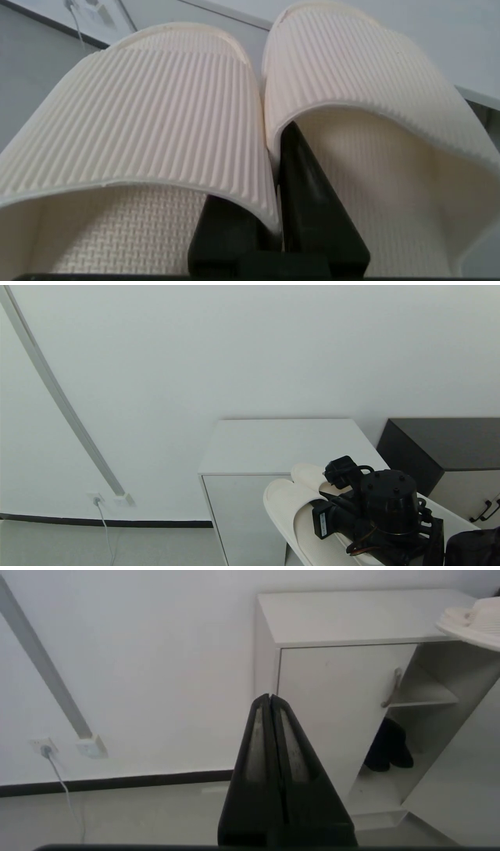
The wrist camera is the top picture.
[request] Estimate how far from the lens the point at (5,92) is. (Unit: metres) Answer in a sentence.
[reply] It's about 1.35 m away.
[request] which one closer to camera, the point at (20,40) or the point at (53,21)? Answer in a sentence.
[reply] I'd say the point at (53,21).
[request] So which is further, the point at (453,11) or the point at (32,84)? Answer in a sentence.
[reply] It would be the point at (32,84).
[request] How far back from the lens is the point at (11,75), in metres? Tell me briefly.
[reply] Somewhere near 1.38 m.
